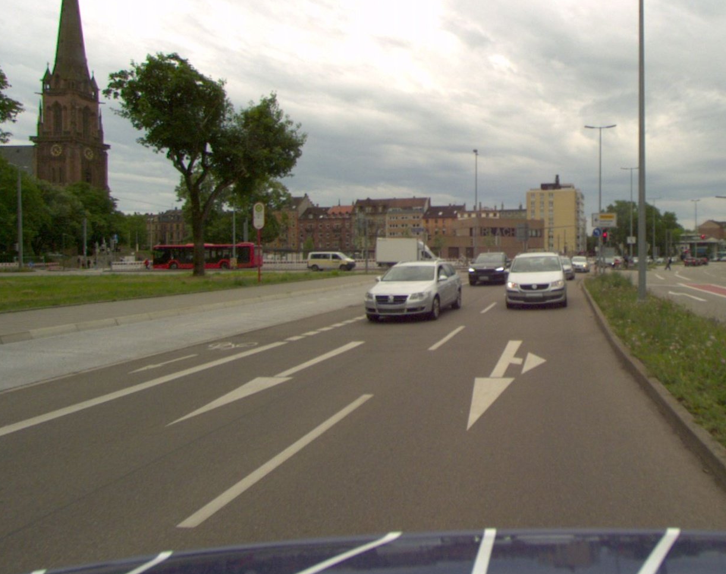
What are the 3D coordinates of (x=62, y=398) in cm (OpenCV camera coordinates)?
(-368, 141, 822)

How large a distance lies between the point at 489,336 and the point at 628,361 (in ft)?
13.4

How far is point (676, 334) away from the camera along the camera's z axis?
873 cm

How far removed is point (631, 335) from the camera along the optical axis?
915 centimetres

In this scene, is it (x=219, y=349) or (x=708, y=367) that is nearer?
(x=708, y=367)

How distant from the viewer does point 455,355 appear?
363 inches

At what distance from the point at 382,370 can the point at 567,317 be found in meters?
6.80

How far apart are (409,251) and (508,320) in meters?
42.0

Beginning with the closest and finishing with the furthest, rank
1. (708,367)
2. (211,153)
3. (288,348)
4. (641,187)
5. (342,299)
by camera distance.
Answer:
(708,367), (288,348), (641,187), (342,299), (211,153)

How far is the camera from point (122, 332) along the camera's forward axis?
13.9m

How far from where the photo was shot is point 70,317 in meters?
15.3

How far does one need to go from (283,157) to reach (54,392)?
2308cm

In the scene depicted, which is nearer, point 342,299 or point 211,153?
point 342,299

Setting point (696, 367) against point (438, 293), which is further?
point (438, 293)

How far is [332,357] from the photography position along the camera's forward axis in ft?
32.6

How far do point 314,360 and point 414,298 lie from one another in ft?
13.2

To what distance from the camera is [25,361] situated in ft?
35.5

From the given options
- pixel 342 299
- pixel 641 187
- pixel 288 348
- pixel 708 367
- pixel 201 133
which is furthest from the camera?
pixel 201 133

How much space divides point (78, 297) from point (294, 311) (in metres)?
6.82

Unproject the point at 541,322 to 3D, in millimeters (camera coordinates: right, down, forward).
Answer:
(4346, 866, 12469)

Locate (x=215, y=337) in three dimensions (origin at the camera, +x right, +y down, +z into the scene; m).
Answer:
(-3.00, 1.08, 13.06)

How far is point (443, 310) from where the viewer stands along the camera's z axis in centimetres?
1411

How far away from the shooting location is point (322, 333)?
12.9m
